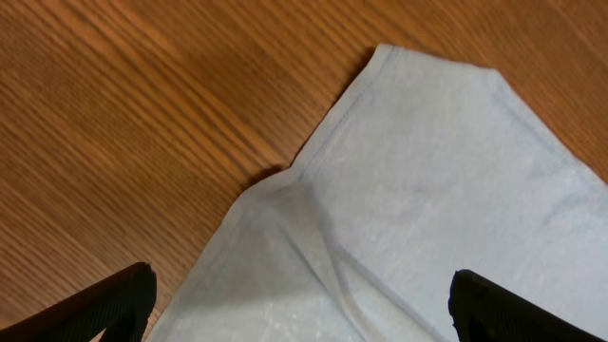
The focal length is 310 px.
viewer distance to the fabric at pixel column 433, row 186 (centimetres) = 20.5
the fabric left/right of gripper = right
